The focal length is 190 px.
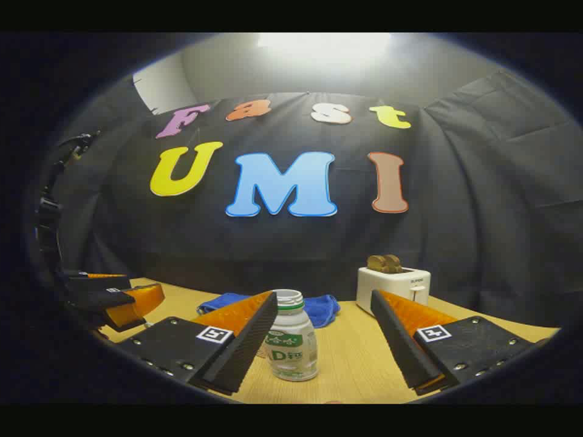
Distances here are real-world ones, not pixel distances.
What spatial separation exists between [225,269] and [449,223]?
874 mm

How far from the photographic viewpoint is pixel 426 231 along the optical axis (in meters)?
0.53

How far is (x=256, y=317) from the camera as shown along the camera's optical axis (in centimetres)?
9.7

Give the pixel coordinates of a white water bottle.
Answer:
[290,343]

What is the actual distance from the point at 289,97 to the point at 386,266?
89.2 centimetres

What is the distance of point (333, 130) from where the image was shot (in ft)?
2.03

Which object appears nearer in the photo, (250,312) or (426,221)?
(250,312)

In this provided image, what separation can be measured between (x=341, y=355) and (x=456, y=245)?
671 mm

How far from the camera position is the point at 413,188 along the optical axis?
0.56 meters

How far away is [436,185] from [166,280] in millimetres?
1221

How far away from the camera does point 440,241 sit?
0.51 metres

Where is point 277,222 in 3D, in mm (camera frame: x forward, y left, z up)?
(578, 45, -14)

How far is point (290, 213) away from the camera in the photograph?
22.73 inches

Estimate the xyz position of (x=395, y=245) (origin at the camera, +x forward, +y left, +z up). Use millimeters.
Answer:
(538, -346, -98)

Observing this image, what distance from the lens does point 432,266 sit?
1.659ft

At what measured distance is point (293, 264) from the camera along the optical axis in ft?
1.85

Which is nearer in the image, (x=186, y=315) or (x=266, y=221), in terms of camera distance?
(x=186, y=315)

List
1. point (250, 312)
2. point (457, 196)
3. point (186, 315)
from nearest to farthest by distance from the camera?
point (250, 312), point (186, 315), point (457, 196)
